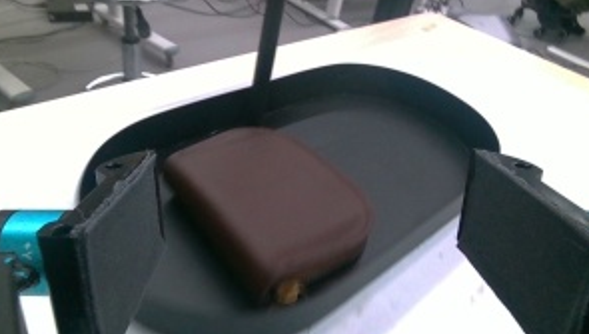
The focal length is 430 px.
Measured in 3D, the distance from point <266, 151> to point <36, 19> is 2.0 m.
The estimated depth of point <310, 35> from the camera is 2.2 m.
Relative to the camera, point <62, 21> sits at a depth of 1.8 m.
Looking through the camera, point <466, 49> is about 0.5 m away.
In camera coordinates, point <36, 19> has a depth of 1.8 m.
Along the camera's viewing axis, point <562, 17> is 2.9 m out.
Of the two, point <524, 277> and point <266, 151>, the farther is point <266, 151>.
